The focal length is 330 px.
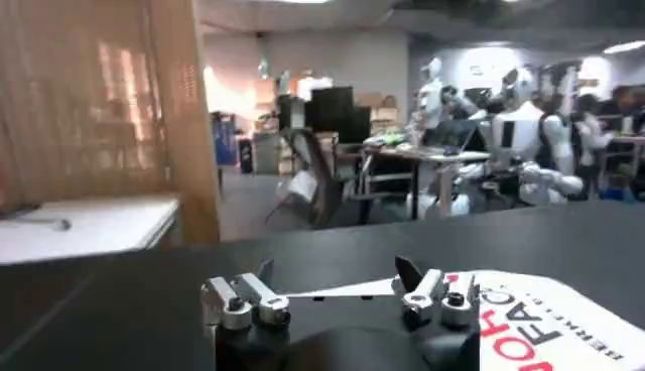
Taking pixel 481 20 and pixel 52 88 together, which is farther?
pixel 481 20

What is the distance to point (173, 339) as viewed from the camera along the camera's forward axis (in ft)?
1.240

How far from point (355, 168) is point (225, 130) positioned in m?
5.492

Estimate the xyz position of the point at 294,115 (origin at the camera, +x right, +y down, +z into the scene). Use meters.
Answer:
(-0.247, -0.681, 3.227)

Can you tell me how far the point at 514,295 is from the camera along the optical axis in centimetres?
40.9

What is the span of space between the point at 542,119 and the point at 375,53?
6.120 metres

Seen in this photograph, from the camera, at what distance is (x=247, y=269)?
21.38 inches

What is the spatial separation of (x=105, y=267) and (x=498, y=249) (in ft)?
2.244

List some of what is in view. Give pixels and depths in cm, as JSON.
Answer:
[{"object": "shirt", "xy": [525, 312], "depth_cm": 37.6}]

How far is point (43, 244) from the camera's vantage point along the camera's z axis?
716mm

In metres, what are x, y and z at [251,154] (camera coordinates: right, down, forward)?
(-1.492, -0.673, 7.220)

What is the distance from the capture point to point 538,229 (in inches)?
26.26

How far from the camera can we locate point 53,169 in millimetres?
1230

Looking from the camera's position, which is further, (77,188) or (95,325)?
(77,188)

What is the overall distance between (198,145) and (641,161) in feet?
12.624

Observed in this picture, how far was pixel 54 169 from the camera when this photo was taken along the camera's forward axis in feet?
4.035

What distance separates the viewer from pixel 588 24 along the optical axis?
6043mm

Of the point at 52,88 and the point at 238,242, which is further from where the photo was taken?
the point at 52,88
